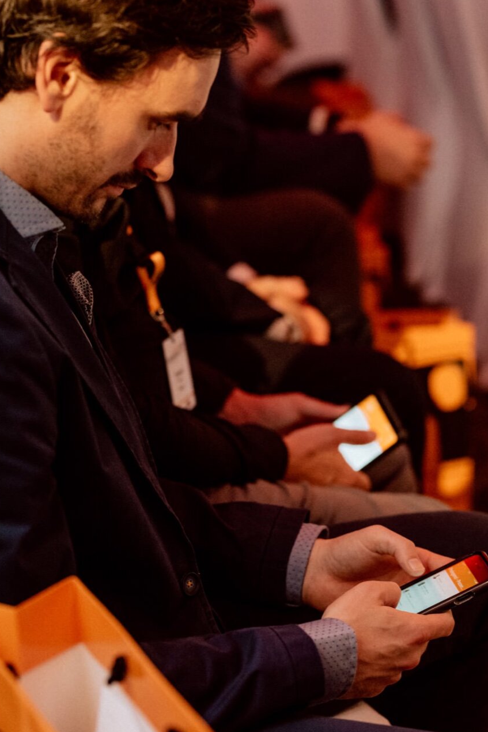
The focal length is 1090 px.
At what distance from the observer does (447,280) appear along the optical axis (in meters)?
3.19

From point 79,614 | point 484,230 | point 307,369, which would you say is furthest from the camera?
point 484,230

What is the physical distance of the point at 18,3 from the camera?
3.38 feet

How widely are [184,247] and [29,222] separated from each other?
1.00 meters

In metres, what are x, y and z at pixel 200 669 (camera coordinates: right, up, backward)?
(-0.04, -0.28, -0.99)

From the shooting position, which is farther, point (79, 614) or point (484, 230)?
point (484, 230)

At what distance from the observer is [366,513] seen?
156 cm

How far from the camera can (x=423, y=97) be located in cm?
333

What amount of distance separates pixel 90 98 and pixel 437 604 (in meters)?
0.62

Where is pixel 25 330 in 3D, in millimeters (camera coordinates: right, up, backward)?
(-187, 30, -946)

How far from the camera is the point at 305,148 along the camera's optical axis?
287 cm

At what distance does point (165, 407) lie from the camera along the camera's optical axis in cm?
159

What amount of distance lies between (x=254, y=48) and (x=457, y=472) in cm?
184

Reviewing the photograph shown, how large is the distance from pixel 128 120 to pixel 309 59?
368cm

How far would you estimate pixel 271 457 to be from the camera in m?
1.65

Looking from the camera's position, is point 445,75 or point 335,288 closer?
point 335,288

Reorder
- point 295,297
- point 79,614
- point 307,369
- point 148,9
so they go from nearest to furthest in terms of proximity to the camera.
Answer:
1. point 79,614
2. point 148,9
3. point 307,369
4. point 295,297

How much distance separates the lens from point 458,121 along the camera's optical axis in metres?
3.12

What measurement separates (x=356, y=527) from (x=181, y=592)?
0.35 meters

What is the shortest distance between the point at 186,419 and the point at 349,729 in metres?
0.64

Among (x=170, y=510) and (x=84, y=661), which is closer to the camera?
(x=84, y=661)

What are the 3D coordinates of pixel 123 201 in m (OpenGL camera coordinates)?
(-0.17, 0.23, -1.57)

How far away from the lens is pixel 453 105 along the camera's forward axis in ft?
10.3
